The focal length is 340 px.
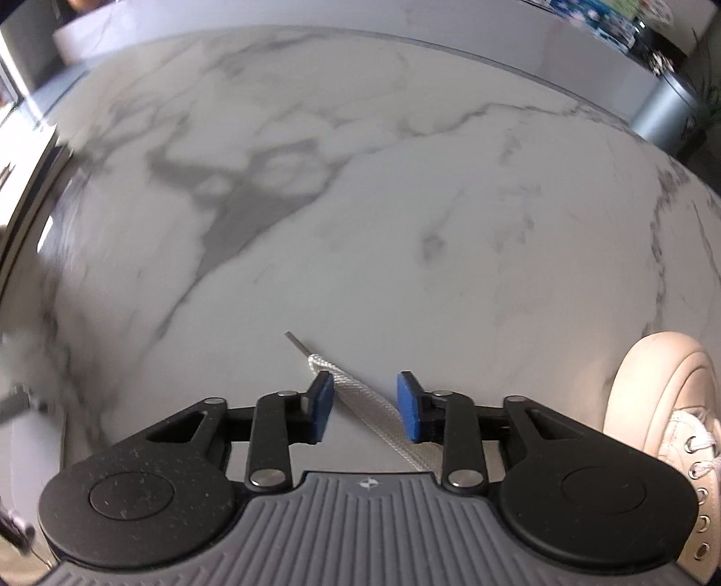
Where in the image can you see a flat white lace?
[360, 397]

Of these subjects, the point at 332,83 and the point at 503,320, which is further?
the point at 332,83

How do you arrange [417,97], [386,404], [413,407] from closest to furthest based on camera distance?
[413,407]
[386,404]
[417,97]

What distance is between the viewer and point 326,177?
0.698 feet

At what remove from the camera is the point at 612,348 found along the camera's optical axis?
18.4cm

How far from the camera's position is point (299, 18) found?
971mm

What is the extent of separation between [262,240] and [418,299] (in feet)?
0.32

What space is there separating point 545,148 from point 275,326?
267 millimetres

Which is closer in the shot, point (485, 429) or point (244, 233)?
point (485, 429)

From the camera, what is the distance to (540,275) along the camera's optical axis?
19.9 cm

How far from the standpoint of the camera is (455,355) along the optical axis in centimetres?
17.6

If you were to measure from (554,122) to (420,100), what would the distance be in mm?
144

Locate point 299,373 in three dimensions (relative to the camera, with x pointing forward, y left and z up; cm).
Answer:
(16.7, 3.4, -3.7)

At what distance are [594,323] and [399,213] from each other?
15.2 cm

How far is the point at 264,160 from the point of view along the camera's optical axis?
0.709 feet

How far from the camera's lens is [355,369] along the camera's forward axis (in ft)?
0.56

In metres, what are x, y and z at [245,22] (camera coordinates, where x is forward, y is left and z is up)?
(0.984, 0.512, 1.169)

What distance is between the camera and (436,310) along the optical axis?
0.18 metres
